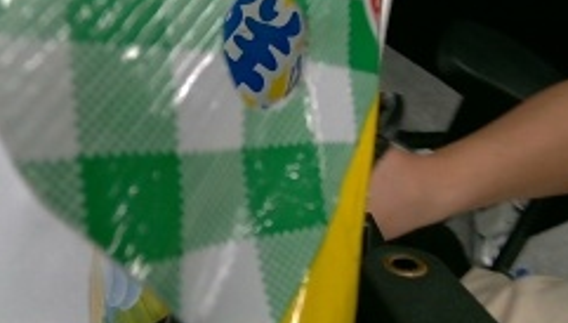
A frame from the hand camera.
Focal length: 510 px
Okay, the point at (x=38, y=213) versus the point at (x=458, y=31): which one's closer to the camera? Format: JSON
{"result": "point at (x=38, y=213)"}
Okay, the point at (x=12, y=319) versus the point at (x=479, y=71): which one's closer to the camera? Format: JSON
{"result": "point at (x=12, y=319)"}
Okay, the point at (x=29, y=319) versus the point at (x=408, y=137): which one's closer to the camera? Format: JSON
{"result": "point at (x=29, y=319)"}
Not the pixel distance, the real one: how far is the point at (x=34, y=321) from the point at (x=408, y=137) in m? Format: JSON
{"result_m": 1.411}
Need depth of the point at (x=34, y=321) from the camera. Give it in m. Format: JSON
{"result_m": 0.249}
Length of the straight line joining the point at (x=458, y=31) and the point at (x=29, y=319) in m? Format: JSON
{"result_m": 0.412}
